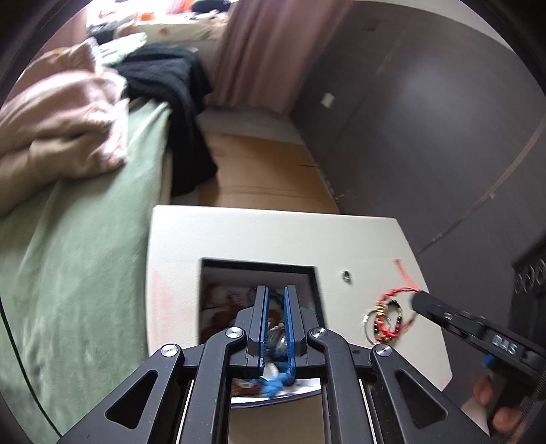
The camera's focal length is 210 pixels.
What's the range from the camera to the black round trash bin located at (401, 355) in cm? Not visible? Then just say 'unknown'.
unknown

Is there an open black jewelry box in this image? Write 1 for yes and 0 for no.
1

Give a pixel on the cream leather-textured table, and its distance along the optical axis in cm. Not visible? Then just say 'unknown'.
(273, 236), 26.3cm

